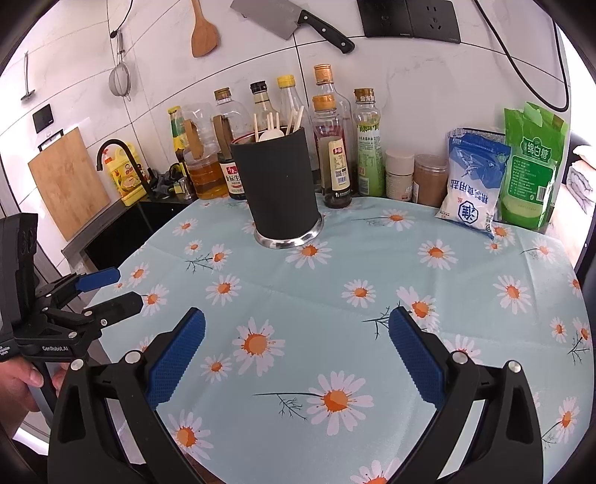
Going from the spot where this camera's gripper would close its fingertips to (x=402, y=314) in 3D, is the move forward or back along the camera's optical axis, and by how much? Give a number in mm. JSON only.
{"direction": "back", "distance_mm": 32}

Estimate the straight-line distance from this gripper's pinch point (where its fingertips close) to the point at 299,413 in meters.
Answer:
0.120

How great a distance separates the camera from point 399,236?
1.049 ft

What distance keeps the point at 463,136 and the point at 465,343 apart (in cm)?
33.0

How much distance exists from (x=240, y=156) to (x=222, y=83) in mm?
344

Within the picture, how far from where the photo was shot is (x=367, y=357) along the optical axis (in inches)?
7.79

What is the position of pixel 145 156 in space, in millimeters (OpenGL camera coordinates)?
(-647, 394, -776)

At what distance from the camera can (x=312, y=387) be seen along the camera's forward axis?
0.610 ft

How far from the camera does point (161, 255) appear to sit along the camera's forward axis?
401mm

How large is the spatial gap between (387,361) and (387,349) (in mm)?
14

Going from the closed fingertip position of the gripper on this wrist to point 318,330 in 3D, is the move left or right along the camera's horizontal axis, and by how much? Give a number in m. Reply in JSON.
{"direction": "right", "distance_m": 0.023}

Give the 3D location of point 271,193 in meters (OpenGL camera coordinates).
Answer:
(-0.032, 0.073, -0.301)

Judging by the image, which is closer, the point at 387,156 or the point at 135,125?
the point at 387,156

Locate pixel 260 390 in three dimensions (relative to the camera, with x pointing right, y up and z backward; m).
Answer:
(-0.034, -0.140, -0.191)

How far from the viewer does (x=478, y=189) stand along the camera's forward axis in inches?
11.06

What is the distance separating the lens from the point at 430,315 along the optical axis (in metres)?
0.213

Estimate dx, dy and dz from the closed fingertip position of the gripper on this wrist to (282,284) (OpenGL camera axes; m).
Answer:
(-0.017, -0.012, -0.165)

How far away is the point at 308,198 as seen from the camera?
332mm

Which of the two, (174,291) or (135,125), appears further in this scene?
(135,125)

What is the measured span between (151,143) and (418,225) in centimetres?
93.3

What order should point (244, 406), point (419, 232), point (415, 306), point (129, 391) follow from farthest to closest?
point (419, 232), point (415, 306), point (244, 406), point (129, 391)

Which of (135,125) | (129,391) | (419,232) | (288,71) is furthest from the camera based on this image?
(135,125)

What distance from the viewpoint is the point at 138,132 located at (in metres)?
0.698

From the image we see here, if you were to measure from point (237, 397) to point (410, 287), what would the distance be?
0.230 meters

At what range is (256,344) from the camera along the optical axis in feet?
0.763

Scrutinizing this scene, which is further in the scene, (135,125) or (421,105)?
(135,125)

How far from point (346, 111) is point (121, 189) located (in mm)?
844
